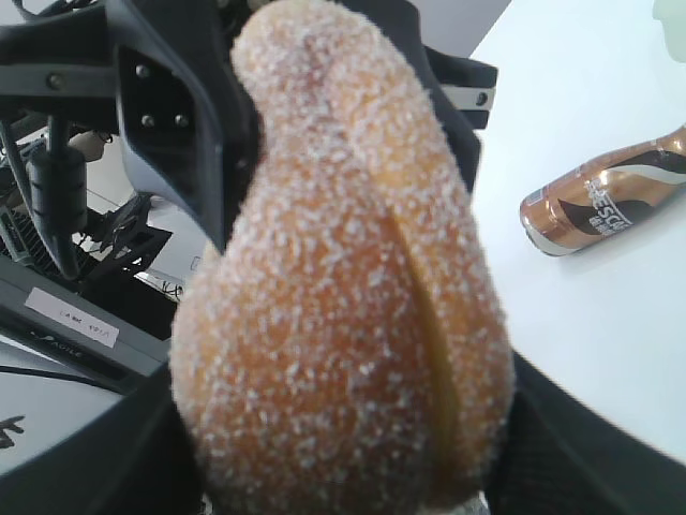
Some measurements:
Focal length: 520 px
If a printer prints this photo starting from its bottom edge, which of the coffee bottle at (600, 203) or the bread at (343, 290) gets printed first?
the bread

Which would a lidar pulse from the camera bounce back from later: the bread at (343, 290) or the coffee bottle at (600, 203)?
the coffee bottle

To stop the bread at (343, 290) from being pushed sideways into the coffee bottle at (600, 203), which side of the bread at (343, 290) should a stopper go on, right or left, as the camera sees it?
right

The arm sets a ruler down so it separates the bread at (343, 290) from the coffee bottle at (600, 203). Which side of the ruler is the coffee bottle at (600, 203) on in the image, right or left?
right

